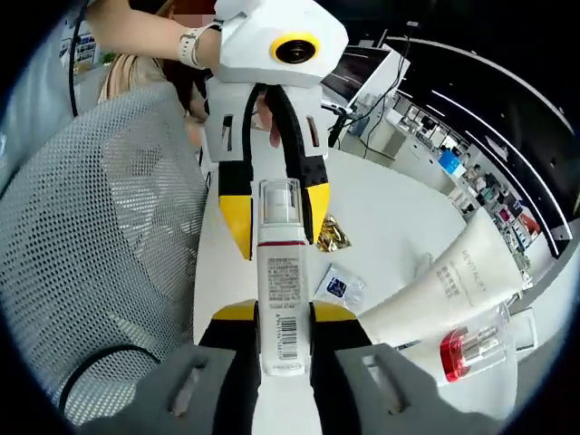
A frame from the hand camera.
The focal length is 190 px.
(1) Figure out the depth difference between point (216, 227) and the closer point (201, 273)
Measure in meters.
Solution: approx. 0.047 m
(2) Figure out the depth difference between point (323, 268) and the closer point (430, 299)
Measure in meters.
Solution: approx. 0.148 m
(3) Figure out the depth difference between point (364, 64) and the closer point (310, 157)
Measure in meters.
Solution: approx. 0.275 m
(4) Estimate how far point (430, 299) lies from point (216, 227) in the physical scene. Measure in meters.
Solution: approx. 0.236 m
